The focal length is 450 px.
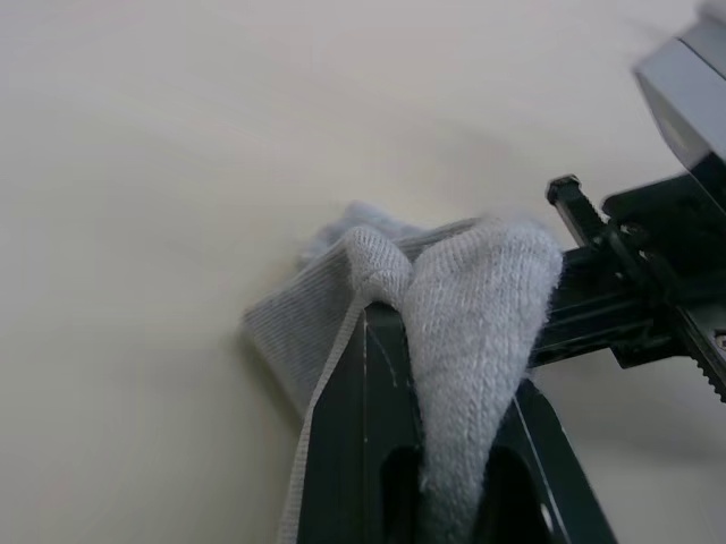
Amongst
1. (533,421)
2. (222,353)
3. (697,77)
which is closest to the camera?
(533,421)

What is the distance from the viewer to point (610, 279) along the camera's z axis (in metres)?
0.13

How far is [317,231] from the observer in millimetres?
172

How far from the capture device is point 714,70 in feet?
0.31

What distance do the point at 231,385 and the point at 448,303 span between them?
9.0cm

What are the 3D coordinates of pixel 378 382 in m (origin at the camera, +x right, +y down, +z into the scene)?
(0.002, 0.015, 0.062)

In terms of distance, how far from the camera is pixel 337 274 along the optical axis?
11.8 cm

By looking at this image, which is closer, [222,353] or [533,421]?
[533,421]

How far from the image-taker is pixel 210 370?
13.8 cm

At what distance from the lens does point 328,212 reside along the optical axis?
178 mm

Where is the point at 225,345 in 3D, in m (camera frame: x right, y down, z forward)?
(-0.044, 0.024, 0.143)

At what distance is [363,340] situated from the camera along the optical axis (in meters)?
0.07

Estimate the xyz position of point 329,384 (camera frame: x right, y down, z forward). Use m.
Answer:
(-0.005, 0.017, 0.065)

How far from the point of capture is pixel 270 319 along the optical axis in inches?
4.98

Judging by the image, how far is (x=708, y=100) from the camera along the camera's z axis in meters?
0.09

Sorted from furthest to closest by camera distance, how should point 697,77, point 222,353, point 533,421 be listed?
point 222,353 > point 697,77 > point 533,421

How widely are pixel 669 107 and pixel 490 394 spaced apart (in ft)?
0.28

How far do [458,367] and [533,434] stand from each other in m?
0.01

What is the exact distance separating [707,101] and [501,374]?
0.08 metres

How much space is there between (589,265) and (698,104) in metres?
0.05

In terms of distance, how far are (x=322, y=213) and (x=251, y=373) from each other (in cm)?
6.9

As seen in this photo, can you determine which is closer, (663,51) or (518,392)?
(518,392)
